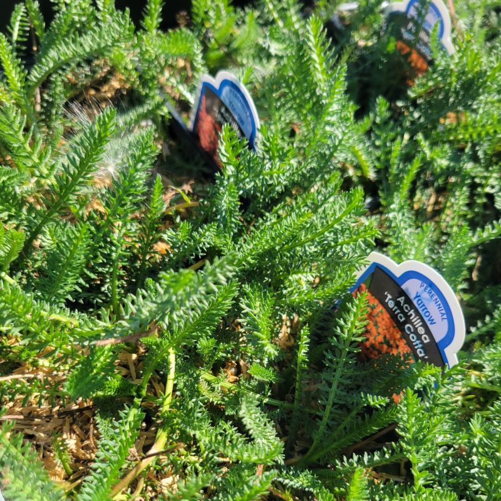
Measured side to side, is the plastic plant tag at 410,312 larger than 10 centimetres?
No
For a two-finger grasp, how wide is the plant stem at 160,433? (in centimetres)
The breadth of the plant stem at 160,433 is about 0.4 centimetres.
what is distance between the plastic plant tag at 410,312 and the plant stem at 160,433
(in centimetres)
distance from the plastic plant tag at 410,312 to the plant stem at 160,433 is roughly 12.1 centimetres
